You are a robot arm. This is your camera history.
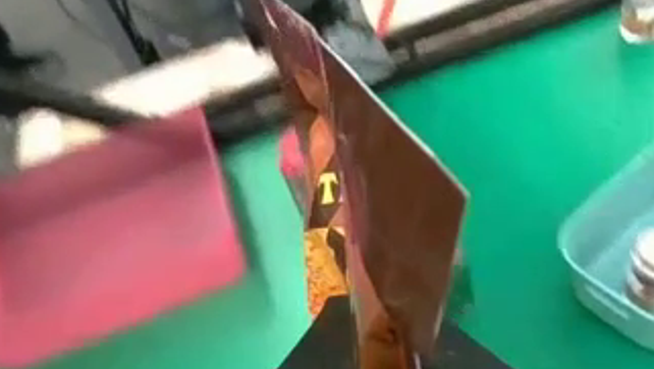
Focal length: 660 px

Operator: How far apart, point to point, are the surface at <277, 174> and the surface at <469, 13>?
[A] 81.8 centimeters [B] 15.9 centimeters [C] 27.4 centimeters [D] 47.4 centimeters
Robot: [C]
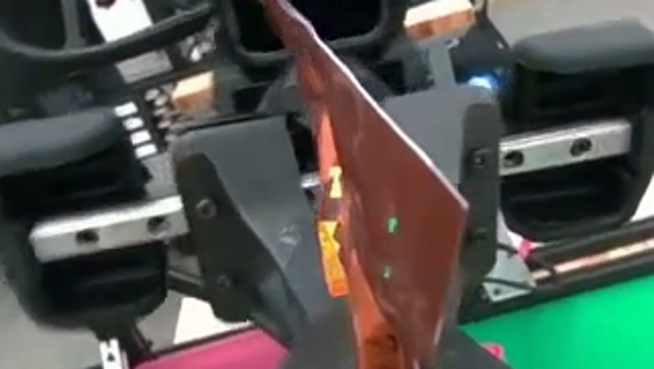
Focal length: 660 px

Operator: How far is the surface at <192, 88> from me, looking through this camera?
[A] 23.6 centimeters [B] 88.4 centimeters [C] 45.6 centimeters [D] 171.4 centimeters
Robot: [D]
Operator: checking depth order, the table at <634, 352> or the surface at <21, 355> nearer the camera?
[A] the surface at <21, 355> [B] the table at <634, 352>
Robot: [B]
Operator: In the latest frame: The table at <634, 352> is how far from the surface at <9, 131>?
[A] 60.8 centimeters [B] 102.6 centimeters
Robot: [A]
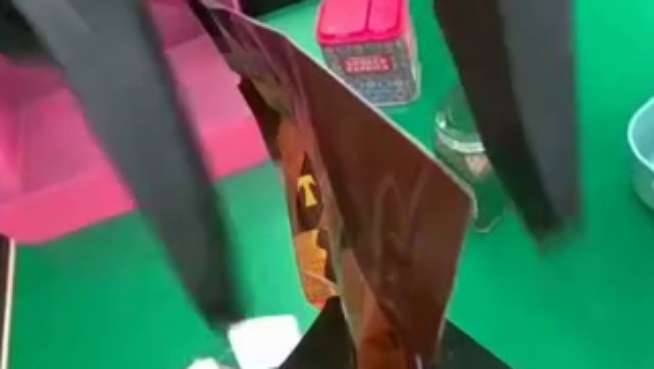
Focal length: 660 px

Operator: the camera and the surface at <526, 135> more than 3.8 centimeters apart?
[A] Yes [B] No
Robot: [A]
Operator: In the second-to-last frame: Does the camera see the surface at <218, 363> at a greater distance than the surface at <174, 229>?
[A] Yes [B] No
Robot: [A]
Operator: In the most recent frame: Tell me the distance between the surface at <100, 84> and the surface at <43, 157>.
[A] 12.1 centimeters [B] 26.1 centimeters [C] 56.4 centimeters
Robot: [C]
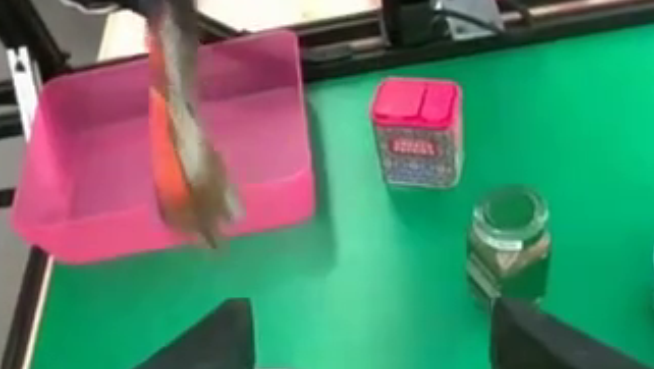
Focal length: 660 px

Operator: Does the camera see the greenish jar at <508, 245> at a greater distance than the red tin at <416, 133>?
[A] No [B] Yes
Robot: [A]
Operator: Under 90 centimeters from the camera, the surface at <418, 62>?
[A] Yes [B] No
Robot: [A]
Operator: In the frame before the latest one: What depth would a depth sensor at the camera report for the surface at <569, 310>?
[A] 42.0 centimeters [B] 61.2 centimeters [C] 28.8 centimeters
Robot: [A]
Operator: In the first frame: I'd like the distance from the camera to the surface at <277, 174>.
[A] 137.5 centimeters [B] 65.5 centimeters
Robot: [B]
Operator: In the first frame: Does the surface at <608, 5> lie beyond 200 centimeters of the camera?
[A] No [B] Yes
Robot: [A]
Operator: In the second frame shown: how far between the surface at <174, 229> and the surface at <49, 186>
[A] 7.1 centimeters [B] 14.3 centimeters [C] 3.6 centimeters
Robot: [C]
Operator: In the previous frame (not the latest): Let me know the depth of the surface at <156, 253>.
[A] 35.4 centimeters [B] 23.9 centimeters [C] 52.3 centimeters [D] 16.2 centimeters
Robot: [C]
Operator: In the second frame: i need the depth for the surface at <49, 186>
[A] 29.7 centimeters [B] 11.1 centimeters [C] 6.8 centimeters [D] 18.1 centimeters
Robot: [D]
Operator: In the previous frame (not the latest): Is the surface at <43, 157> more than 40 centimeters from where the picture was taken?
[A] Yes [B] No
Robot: [A]
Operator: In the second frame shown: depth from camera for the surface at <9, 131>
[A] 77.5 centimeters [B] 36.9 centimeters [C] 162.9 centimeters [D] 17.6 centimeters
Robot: [D]
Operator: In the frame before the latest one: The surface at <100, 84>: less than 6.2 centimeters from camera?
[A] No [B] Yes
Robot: [A]
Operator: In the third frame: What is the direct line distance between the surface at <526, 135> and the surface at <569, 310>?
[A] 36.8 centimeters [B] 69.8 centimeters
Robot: [A]
